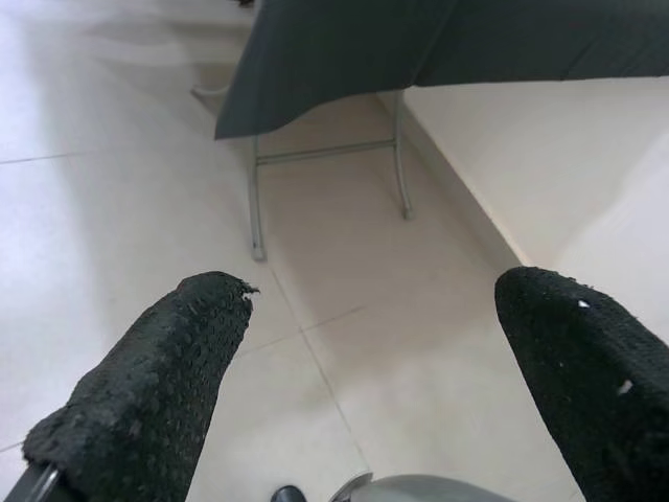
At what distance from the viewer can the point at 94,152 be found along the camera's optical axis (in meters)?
0.97

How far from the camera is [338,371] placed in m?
0.91

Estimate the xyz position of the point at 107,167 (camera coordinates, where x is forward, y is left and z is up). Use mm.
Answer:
(963, 527, 196)

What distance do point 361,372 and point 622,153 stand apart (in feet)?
2.48

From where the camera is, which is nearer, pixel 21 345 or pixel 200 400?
pixel 200 400

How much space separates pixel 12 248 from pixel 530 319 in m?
1.00

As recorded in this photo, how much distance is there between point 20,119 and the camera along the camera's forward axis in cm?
94.5

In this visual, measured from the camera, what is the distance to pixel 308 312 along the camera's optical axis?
38.04 inches

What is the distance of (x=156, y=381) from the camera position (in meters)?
0.06

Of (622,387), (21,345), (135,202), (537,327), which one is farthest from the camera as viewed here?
(135,202)

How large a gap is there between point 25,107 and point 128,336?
1175 mm

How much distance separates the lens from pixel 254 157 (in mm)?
943

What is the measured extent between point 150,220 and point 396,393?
664 millimetres

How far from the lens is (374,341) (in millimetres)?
982

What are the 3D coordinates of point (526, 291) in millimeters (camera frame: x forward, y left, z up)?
(88, -39, -8)

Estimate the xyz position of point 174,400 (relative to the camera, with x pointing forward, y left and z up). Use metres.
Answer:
(0.065, 0.025, -0.022)

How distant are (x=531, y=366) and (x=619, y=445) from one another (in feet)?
0.08

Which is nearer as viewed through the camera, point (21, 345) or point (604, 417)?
point (604, 417)

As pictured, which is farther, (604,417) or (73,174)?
(73,174)

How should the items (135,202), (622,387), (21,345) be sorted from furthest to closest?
(135,202) → (21,345) → (622,387)

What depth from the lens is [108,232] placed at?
896mm

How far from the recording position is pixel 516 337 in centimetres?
9.2

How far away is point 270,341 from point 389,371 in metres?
0.28
